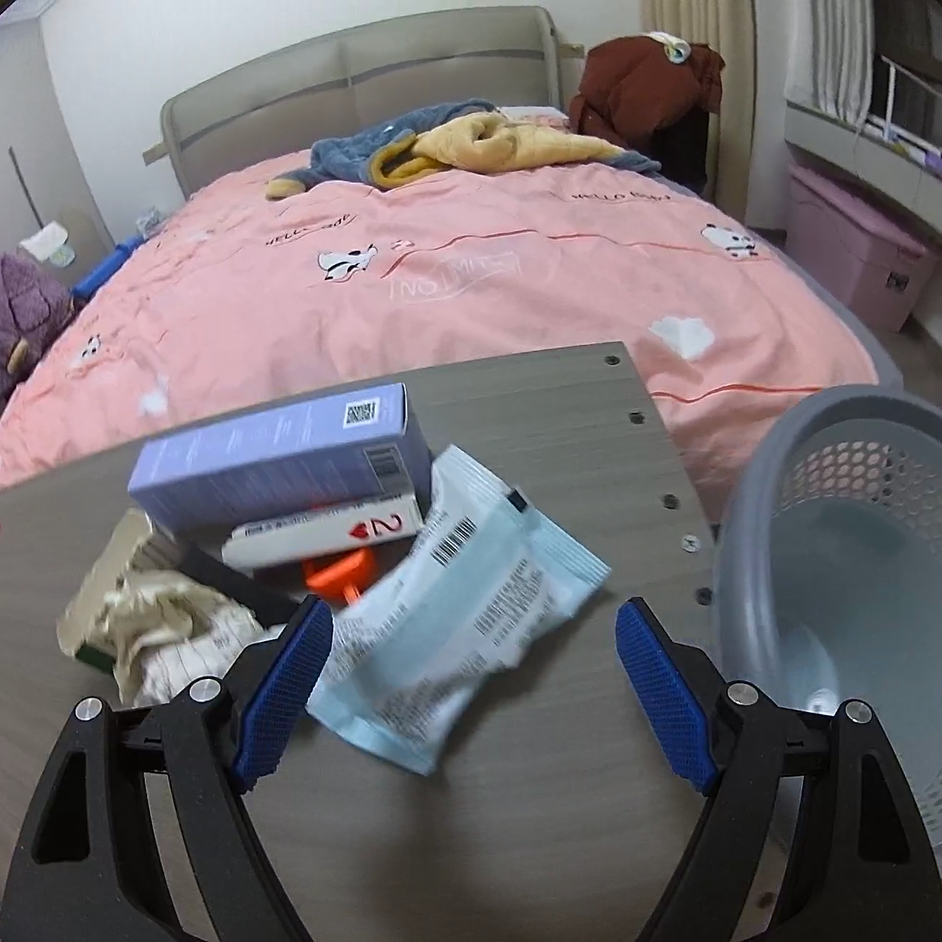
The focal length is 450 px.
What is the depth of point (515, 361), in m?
0.248
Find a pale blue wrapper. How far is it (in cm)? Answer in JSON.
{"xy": [453, 617], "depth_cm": 14.0}
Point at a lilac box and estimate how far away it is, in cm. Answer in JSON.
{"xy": [280, 457], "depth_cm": 17.2}
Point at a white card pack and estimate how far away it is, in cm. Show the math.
Position in the image: (330, 533)
Edge pixels: (316, 511), (326, 555)
Span in the image = sqrt((326 - 316)^2 + (555 - 511)^2) = 45 px
Real span: about 1.8 cm
Depth = focal length * real span / span in the image = 450 * 1.8 / 45 = 18.0 cm
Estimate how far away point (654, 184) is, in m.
0.722
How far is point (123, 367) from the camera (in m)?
0.486
